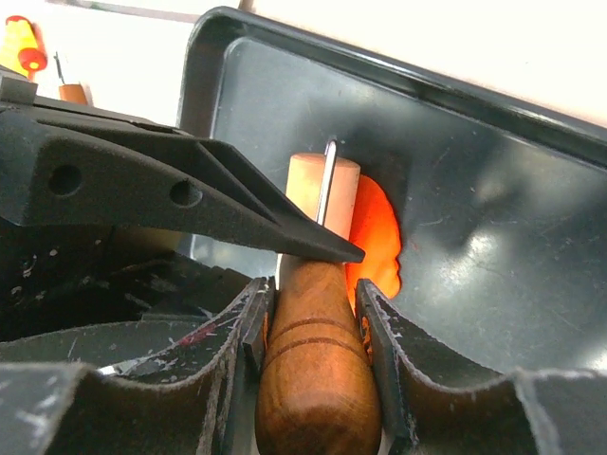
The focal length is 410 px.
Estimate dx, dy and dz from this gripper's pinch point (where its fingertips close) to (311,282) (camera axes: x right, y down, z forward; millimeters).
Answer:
(-2, -4, -14)

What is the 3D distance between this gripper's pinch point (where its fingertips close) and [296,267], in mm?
10

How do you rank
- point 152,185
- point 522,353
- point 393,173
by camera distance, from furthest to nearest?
point 393,173, point 522,353, point 152,185

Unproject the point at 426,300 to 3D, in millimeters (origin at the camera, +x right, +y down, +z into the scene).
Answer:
(71, 42, 233)

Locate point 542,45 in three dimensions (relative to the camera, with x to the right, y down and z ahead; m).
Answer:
(0.107, -0.082, 0.176)

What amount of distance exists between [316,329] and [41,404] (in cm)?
6.9

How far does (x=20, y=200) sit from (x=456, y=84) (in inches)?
6.63

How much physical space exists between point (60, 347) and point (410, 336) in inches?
3.65

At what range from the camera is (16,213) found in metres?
0.088

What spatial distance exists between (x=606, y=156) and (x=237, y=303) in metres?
0.164

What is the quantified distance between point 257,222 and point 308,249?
0.98 inches

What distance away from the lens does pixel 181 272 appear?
0.550ft

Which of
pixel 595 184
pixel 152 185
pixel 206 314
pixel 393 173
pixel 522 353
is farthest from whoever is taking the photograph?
pixel 393 173

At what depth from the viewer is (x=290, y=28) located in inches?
9.50

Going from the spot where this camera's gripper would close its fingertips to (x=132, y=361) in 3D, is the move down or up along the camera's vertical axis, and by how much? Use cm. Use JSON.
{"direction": "down", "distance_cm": 2.1}

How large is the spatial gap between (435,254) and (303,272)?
0.109 metres

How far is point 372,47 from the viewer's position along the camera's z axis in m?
0.231

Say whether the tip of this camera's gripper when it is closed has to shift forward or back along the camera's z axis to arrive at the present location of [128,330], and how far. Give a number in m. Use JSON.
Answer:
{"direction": "back", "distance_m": 0.021}

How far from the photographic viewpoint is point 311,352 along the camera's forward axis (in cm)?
8.5

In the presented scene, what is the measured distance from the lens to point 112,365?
12.9cm

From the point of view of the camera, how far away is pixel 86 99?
18.24 inches

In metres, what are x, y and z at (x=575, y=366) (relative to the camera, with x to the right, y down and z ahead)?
(0.130, 0.067, 0.187)

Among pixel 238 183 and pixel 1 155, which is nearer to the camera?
pixel 1 155

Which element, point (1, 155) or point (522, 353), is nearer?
point (1, 155)

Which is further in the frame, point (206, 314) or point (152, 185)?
point (206, 314)

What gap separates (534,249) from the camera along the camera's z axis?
0.191m

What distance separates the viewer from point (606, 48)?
0.162m
